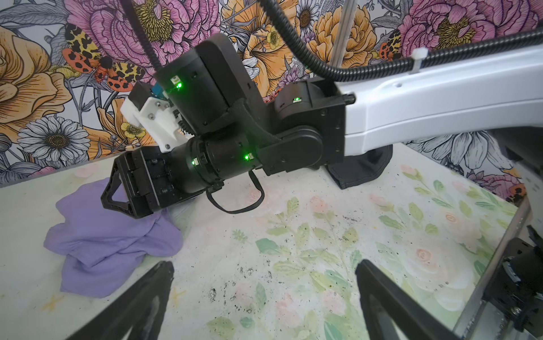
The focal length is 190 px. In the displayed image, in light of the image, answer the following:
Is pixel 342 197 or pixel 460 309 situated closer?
pixel 460 309

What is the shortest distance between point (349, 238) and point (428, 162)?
0.422 m

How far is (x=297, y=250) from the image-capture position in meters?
0.380

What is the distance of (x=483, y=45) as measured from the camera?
142 mm

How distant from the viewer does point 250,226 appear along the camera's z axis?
1.351 ft

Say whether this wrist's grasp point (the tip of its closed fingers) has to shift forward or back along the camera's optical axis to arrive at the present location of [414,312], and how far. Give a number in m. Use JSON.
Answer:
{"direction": "back", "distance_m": 0.030}

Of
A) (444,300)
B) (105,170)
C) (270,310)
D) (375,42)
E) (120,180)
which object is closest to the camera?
(120,180)

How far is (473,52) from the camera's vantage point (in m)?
0.144

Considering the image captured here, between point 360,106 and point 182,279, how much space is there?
14.49 inches

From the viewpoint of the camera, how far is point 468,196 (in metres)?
0.510

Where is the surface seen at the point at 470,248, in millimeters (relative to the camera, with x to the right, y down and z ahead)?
(436, 166, 405)

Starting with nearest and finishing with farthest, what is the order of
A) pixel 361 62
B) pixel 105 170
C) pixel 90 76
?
pixel 90 76 → pixel 105 170 → pixel 361 62

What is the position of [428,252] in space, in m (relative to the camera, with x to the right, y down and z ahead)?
(0.335, 0.169, 0.392)

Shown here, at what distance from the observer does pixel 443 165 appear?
674 mm

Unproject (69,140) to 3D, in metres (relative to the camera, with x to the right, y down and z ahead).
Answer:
(-0.522, -0.059, 0.508)

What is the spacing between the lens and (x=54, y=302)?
30.3cm

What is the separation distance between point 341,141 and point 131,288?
0.534 ft

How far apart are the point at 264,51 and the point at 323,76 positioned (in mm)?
597

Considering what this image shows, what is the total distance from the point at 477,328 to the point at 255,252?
37.6cm

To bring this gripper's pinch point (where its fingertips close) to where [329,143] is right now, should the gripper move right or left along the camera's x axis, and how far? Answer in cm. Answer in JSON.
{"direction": "right", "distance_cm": 5.8}

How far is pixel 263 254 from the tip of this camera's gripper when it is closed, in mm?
297

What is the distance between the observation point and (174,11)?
1.594 feet

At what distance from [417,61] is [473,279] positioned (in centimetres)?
44.1

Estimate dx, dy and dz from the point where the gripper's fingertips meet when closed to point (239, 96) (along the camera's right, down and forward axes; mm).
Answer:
(-21, -105, 68)

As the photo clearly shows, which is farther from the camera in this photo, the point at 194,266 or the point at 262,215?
the point at 262,215

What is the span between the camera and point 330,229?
41.6 cm
